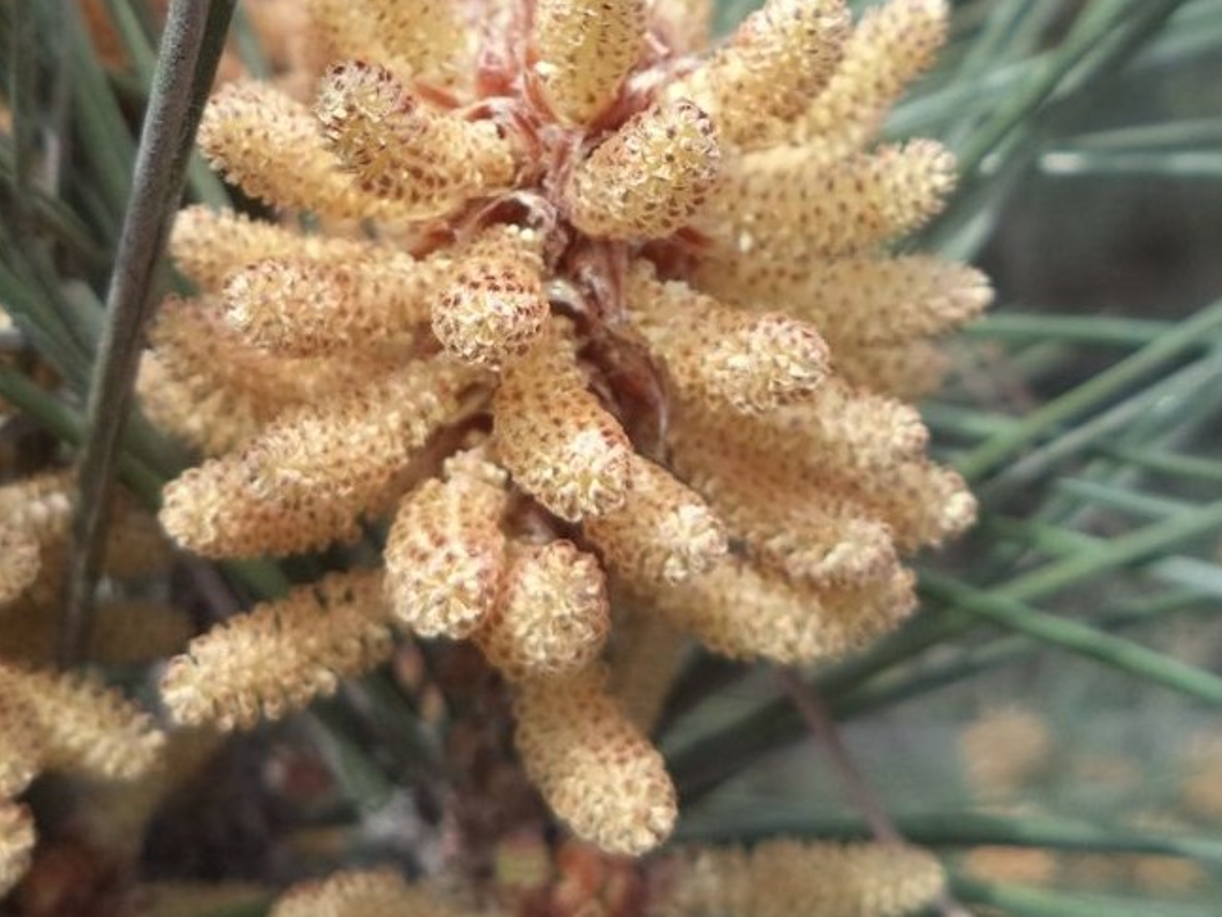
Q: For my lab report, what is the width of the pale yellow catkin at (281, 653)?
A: 0.6 cm
